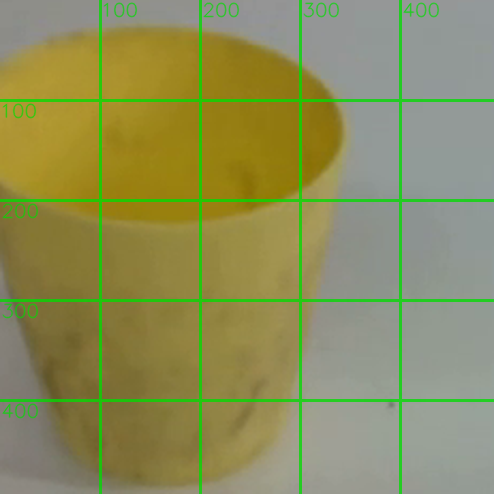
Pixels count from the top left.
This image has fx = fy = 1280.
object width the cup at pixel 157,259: 7.1 centimetres
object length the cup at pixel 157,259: 10.3 centimetres
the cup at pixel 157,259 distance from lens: 24.8 centimetres
